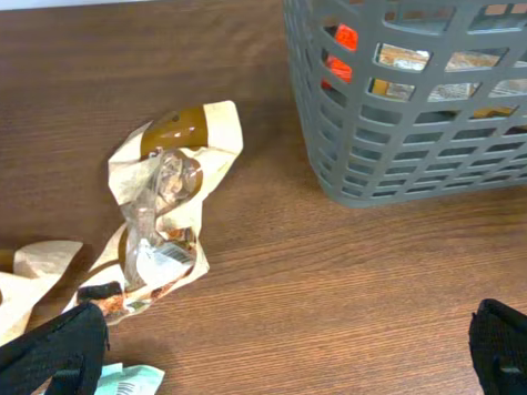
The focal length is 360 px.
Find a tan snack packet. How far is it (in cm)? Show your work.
Pixel: (171, 161)
Opposite edges: (129, 315), (189, 108)
Size in the image = √((189 − 129)² + (315 − 108)²) = 216 px
Physical size ≈ 19.3 cm
Distance = focal length × physical size ÷ size in the image = 360 × 19.3 ÷ 216 = 32.2 cm
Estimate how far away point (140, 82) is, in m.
0.433
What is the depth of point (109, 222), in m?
0.346
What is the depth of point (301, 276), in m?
0.329
